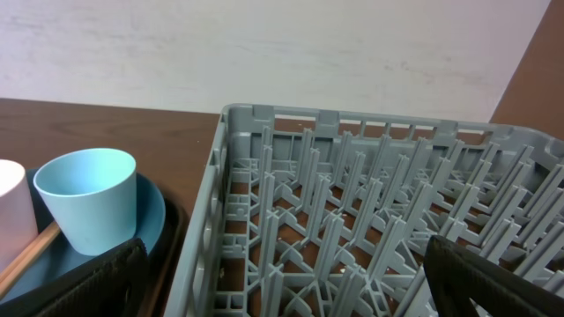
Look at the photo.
What would the camera-frame (x right, y down, z forward) coordinates of the light-blue cup be, in cm, if you shifted the origin to the gripper's fingertips?
(-19.1, -0.8, 18.4)
